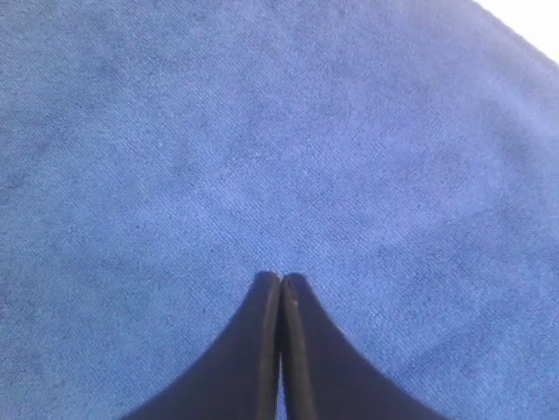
Operator: What's the distance from my viewpoint to the point at (141, 172)?
Robot: 15.9 centimeters
Operator: Compute the depth of the point at (439, 49) in camera coordinates.
Robot: 15.6 centimeters
Operator: What's the z-distance of the point at (236, 178) from the camera?
Robot: 15.6 centimeters
Operator: Using depth, how far is the point at (444, 181) from the point at (141, 172)?
Robot: 10.8 centimeters
Operator: What's the as-the-crow-flies distance from the point at (439, 49) to the point at (455, 237)?
Robot: 6.7 centimeters
Operator: At what distance from the camera does the point at (477, 95) appear?
Robot: 15.2 centimeters
